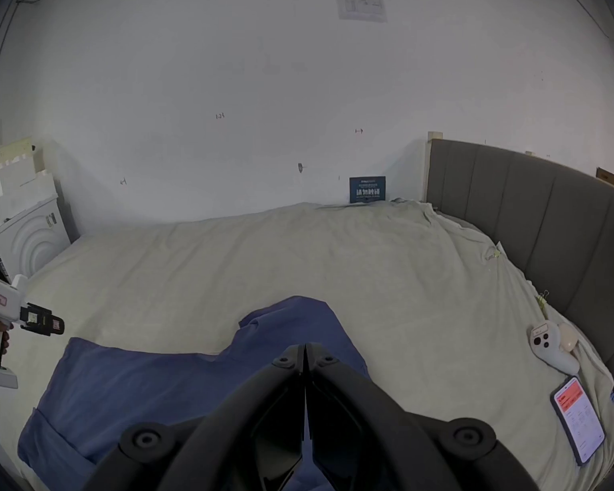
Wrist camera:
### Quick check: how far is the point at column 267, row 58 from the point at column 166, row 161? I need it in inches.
26.9

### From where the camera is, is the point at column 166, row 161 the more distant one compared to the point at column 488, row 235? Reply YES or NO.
YES

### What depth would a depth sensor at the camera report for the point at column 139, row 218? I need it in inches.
41.6

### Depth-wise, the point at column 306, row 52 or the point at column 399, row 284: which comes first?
point at column 399, row 284

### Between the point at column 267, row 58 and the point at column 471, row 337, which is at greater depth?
point at column 267, row 58

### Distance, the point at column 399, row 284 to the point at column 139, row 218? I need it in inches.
51.9

